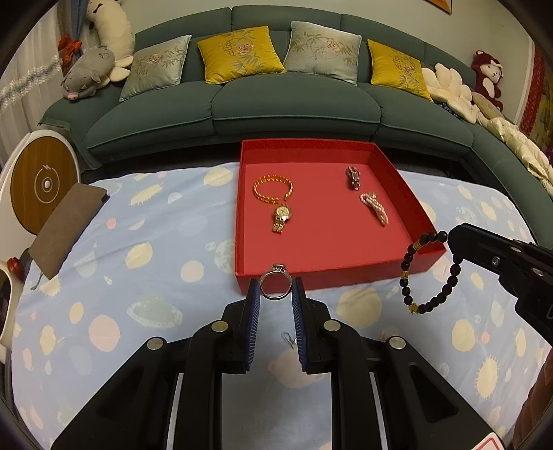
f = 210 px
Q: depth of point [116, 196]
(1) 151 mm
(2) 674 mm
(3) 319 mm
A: (3)
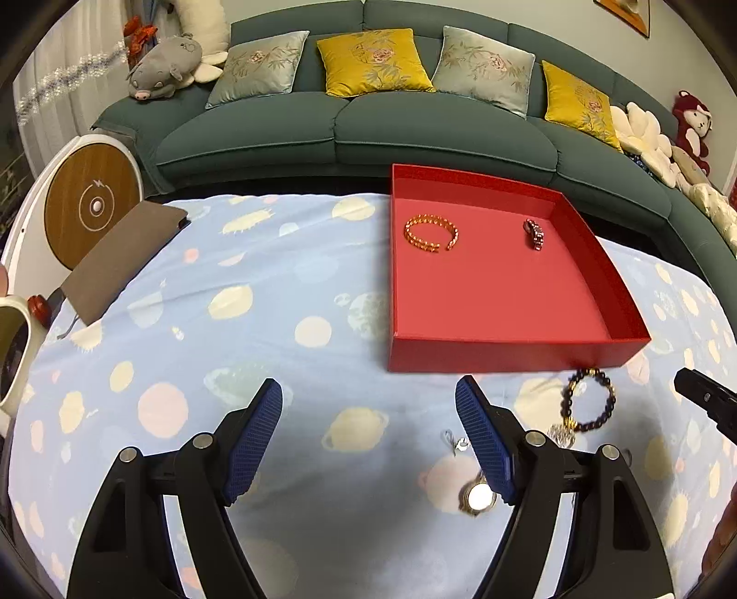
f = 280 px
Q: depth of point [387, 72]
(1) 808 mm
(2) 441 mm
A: (1)
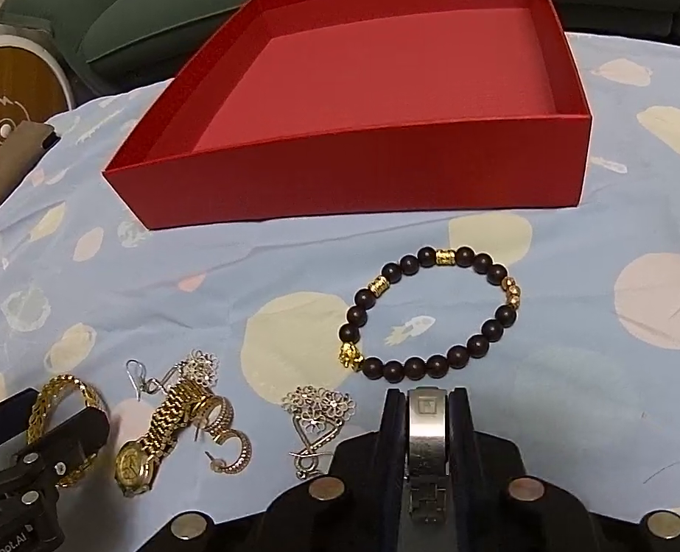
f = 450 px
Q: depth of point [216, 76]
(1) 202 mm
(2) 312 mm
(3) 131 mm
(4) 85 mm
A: (2)
